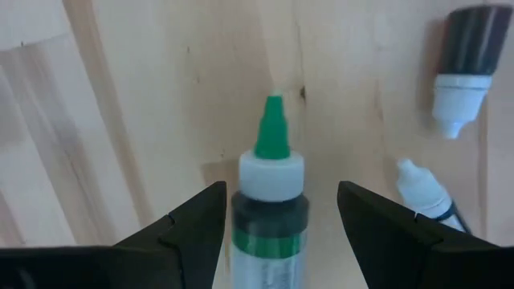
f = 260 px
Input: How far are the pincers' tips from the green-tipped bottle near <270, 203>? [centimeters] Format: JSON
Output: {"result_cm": 0.9}
